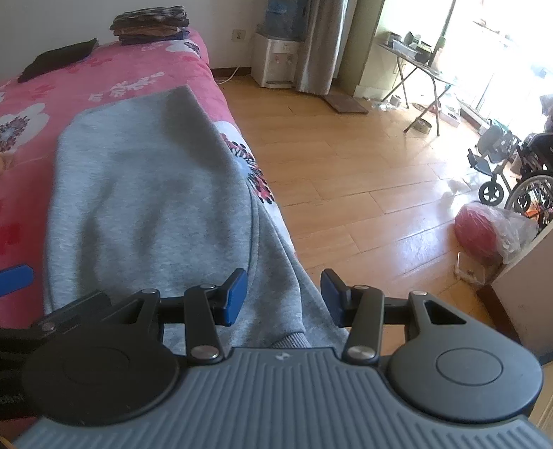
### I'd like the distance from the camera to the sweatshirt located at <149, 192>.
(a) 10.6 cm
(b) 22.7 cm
b

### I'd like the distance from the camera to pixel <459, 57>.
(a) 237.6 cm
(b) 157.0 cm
b

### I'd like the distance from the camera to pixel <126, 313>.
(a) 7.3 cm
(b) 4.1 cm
a

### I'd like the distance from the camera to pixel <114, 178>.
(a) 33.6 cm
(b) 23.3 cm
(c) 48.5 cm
b

